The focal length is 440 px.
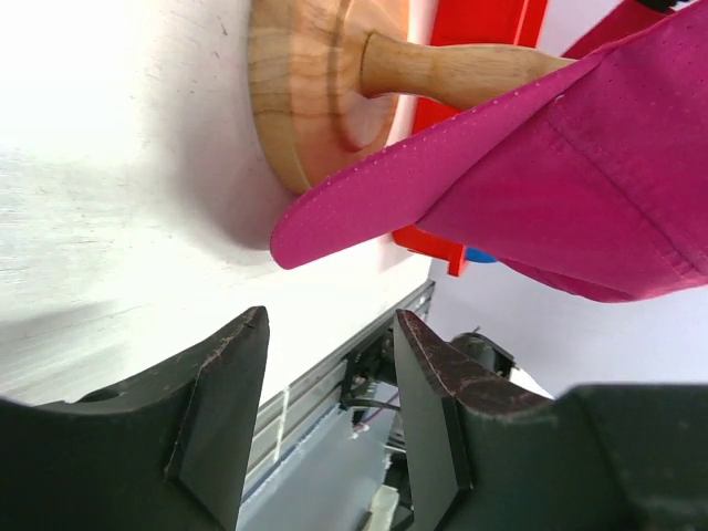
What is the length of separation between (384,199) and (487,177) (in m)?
0.040

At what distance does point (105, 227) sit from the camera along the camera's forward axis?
145mm

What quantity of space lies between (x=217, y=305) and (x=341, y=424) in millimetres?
316

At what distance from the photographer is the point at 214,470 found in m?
0.092

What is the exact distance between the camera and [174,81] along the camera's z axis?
0.154 metres

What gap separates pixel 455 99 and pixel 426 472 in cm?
18.2

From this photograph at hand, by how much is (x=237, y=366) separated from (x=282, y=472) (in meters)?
0.292

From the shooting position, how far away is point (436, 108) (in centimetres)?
42.0

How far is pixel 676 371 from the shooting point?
0.669m

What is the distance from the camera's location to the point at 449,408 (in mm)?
69

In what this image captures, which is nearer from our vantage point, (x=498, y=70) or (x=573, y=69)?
(x=573, y=69)

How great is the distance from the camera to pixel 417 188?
6.43 inches

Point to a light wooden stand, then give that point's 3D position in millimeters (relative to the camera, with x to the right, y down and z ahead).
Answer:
(311, 89), at (-16, -82, 196)

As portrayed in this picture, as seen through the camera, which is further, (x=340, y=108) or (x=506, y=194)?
(x=340, y=108)

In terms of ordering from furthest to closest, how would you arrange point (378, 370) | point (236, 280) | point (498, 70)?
point (378, 370) → point (236, 280) → point (498, 70)

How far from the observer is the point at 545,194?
0.161m

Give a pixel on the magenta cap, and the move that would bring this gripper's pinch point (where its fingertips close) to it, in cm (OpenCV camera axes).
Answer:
(553,166), offset (7.9, -5.3, 0.3)

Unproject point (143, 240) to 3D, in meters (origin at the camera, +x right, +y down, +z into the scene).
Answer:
(-0.076, -0.011, 0.162)

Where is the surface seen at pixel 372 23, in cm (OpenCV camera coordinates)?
(1.4, -12.8, 22.4)
